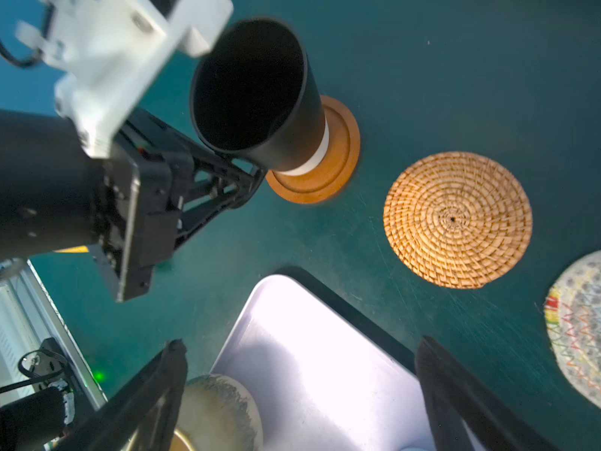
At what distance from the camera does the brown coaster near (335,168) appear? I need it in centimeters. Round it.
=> 25 centimeters, roughly.
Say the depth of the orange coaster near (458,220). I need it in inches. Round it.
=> Estimated at 8 inches.
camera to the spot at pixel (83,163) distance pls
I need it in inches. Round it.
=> Approximately 4 inches.
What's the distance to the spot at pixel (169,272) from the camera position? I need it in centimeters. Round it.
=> The spot at pixel (169,272) sits about 33 centimeters away.
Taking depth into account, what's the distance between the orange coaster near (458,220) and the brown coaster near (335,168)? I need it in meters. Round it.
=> Approximately 0.11 meters.
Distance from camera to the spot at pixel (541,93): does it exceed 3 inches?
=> yes
